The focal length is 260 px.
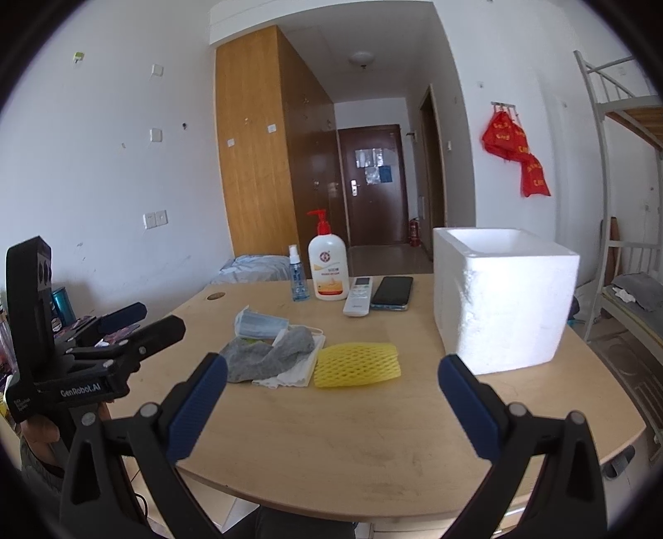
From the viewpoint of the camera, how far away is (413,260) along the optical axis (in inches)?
129.40

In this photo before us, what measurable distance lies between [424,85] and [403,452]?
118.24 inches

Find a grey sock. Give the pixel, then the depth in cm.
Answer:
(269,353), 35.0 cm

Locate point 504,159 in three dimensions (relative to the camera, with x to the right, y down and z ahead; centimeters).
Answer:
(115.3, -82.5, 126.1)

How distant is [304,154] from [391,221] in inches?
94.32

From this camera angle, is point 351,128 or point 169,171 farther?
point 351,128

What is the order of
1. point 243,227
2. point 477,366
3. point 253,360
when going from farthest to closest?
point 243,227
point 253,360
point 477,366

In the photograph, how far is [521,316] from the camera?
239mm

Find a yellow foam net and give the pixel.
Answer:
(357, 365)

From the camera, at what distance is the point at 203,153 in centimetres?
153.1

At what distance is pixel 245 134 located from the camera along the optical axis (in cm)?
162.0

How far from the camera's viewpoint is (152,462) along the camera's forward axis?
0.04m

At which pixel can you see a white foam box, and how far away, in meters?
(504, 299), 0.236 meters

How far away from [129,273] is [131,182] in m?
0.49

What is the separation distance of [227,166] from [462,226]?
190.1cm

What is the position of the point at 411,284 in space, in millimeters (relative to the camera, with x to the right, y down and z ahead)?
(184, 4, 572)

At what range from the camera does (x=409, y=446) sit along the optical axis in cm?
20.7

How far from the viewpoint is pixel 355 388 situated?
0.997 feet

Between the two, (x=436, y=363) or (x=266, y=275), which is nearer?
(x=436, y=363)

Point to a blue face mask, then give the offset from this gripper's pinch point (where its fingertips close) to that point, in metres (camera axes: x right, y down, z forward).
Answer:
(259, 324), offset (-0.125, 0.035, 0.289)

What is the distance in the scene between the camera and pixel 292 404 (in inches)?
11.31

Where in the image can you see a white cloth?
(296,373)
